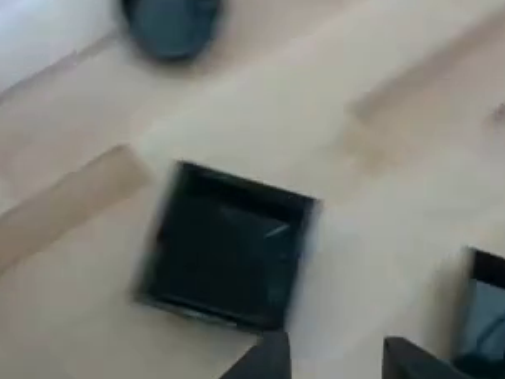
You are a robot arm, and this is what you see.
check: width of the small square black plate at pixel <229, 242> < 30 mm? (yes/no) No.
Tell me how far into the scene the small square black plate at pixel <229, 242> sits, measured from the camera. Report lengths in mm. 226 mm.
